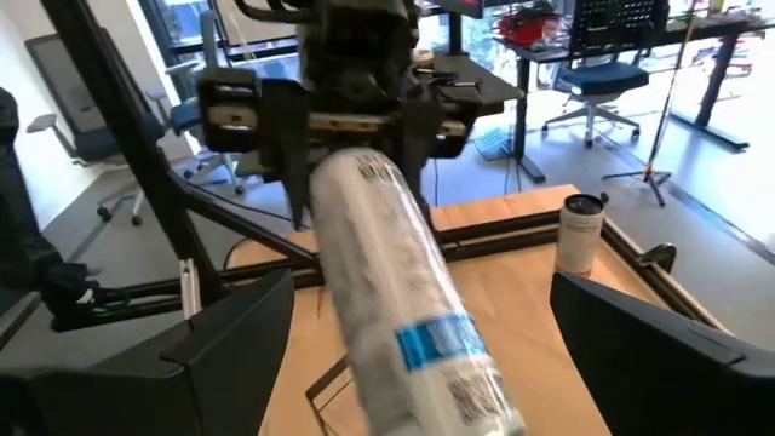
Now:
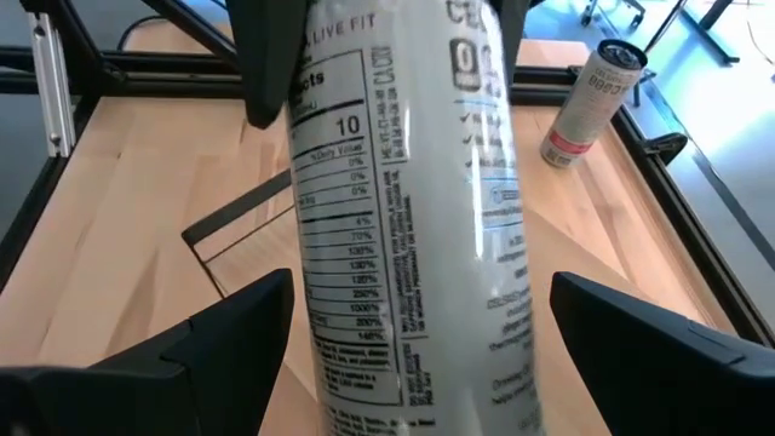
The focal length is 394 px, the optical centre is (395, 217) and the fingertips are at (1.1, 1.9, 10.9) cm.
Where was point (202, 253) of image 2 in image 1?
[317, 405]
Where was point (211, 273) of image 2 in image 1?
[322, 419]
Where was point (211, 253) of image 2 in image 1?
[322, 405]
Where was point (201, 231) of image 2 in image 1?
[317, 389]
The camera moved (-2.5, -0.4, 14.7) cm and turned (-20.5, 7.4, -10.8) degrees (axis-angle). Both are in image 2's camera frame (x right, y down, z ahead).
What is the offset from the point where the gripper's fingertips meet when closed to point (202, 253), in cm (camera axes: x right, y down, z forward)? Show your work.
Same point in image 1: (317, 405)
Lens distortion: small
Corrected for the turn = (317, 405) rotated by (20.5, -7.4, 10.8) degrees = (252, 235)
Shift in x = 252 - 202 = 50 px
Pixels from centre = 252 - 395 = -143 px
Depth = (focal length * move right - pixels from centre * move ahead) / shift = (394 * (-2.5) - (-143) * 14.7) / 50 = (-985 - (-2102.1)) / 50 = 1117.1 / 50 = 22.3 cm
Right of the camera = (x - centre x) * depth / focal length = (202 - 395) * 22.3 / 394 = -10.9 cm
Down from the camera = (y - centre y) * depth / focal length = (253 - 217) * 22.3 / 394 = 2.0 cm
Offset = (right, down, depth) - fingertips = (-10.9, 2.0, 22.3) - (1.1, 1.9, 10.9) = (-12.0, 0.1, 11.4) cm
Is that point where the fingertips would close? no
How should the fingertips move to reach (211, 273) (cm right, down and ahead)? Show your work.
Same point in image 1: (322, 419)
Lens distortion: small
Corrected for the turn = (322, 419) rotated by (20.5, -7.4, 10.8) degrees = (256, 247)
Shift in x = 256 - 211 = 45 px
Pixels from centre = 256 - 395 = -139 px
Depth = (focal length * move right - pixels from centre * move ahead) / shift = (394 * (-2.5) - (-139) * 14.7) / 45 = (-985 - (-2043.3)) / 45 = 1058.3 / 45 = 23.5 cm
Right of the camera = (x - centre x) * depth / focal length = (211 - 395) * 23.5 / 394 = -11.0 cm
Down from the camera = (y - centre y) * depth / focal length = (273 - 217) * 23.5 / 394 = 3.3 cm
Offset = (right, down, depth) - fingertips = (-11.0, 3.3, 23.5) - (1.1, 1.9, 10.9) = (-12.1, 1.4, 12.6) cm
Is that point where the fingertips would close? no
